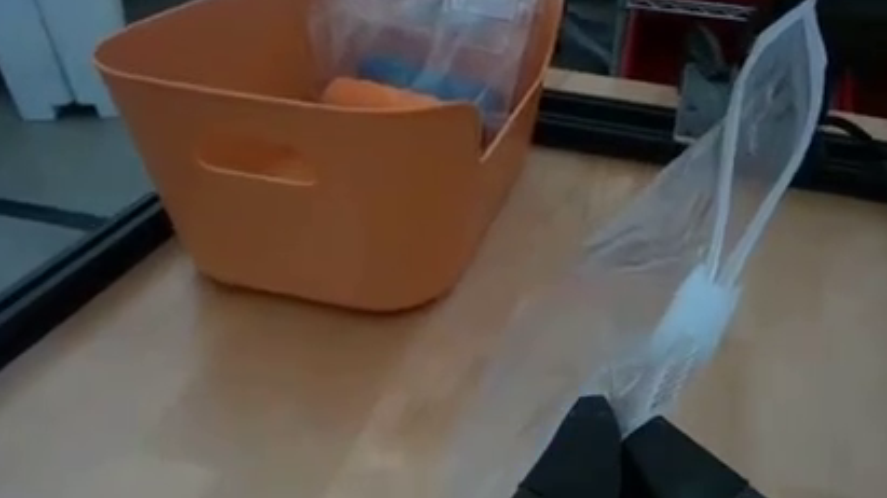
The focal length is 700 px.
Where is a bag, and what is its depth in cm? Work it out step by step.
Pixel: (421, 20)
Edge pixels: (311, 24), (531, 24)
Size in pixels = 531 - 311 = 220 px
Physical size: about 15.8 cm
Distance from the camera = focal length * physical size / size in pixels = 700 * 15.8 / 220 = 50.3 cm
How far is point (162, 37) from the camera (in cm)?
35.4
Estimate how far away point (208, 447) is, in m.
0.290
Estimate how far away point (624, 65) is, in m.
1.887
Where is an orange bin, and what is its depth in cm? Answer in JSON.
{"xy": [331, 199], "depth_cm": 31.2}
